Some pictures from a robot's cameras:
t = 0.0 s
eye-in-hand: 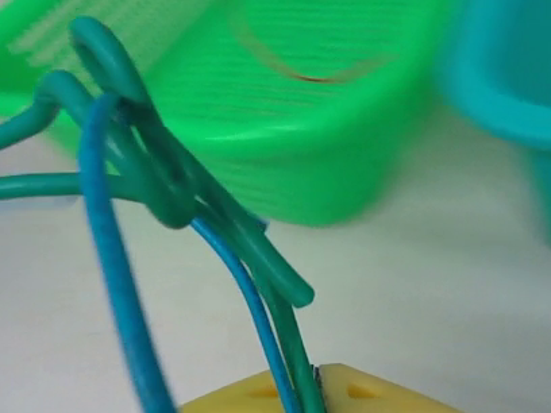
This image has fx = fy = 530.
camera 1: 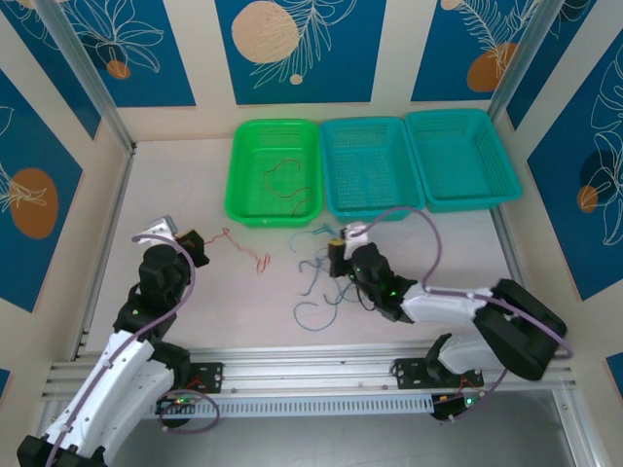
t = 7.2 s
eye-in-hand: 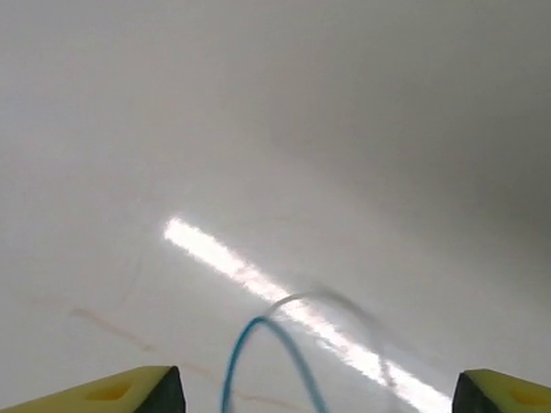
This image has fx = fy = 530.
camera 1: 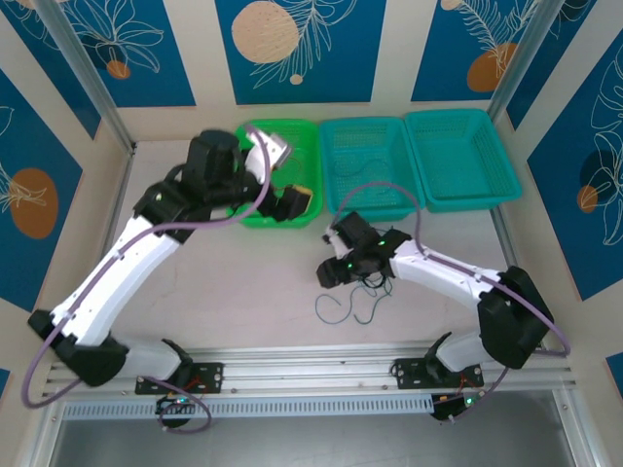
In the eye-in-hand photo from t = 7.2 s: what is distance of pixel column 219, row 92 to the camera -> 7 inches.
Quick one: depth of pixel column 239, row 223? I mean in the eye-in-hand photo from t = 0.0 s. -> 3 inches.
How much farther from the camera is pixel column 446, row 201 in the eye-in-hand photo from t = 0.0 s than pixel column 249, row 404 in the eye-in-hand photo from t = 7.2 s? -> 3 inches.
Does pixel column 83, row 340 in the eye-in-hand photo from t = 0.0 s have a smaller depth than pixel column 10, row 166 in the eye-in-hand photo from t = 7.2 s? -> No.
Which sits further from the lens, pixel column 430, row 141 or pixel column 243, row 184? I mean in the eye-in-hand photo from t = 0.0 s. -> Pixel column 430, row 141.
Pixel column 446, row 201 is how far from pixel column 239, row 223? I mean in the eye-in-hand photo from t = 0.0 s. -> 8 inches.
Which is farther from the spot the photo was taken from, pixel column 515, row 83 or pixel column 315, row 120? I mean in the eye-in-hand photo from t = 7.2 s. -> Pixel column 315, row 120.
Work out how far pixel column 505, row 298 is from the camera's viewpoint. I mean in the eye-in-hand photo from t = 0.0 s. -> 8 inches.
